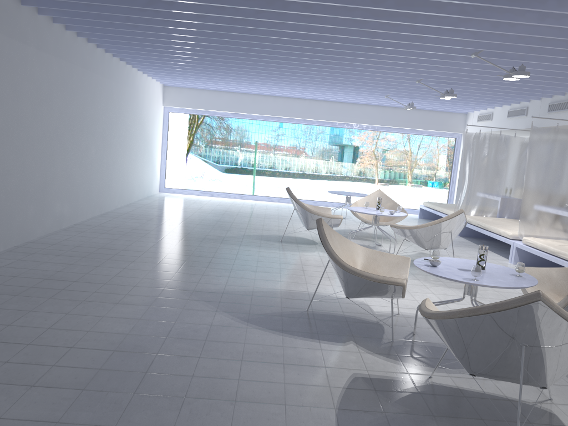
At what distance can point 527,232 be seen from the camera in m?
6.61

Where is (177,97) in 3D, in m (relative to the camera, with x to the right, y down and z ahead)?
(-2.44, -2.64, 11.23)

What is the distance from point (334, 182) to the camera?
43.7ft

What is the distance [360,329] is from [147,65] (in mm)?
6530

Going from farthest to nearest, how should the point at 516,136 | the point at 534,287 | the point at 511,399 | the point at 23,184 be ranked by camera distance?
1. the point at 516,136
2. the point at 23,184
3. the point at 534,287
4. the point at 511,399

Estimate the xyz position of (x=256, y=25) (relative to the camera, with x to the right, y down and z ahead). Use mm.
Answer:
(-278, -1900, 4978)

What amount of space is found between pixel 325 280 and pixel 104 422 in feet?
9.95

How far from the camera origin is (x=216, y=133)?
13100 millimetres

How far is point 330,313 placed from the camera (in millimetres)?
3922

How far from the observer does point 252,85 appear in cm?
983

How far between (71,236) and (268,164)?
778cm

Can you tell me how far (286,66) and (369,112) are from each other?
14.4ft

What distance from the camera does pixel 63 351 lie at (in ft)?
9.28

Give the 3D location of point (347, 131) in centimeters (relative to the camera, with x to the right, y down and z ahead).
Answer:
(170, -217, 1315)

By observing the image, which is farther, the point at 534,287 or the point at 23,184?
the point at 23,184

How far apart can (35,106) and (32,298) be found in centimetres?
264

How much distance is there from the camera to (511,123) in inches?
361

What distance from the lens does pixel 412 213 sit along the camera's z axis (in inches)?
465

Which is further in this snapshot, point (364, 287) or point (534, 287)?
point (534, 287)

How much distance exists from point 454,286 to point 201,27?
386 cm

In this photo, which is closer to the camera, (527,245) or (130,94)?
(527,245)

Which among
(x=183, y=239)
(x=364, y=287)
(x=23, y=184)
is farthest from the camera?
(x=183, y=239)

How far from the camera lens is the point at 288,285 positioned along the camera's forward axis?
463cm
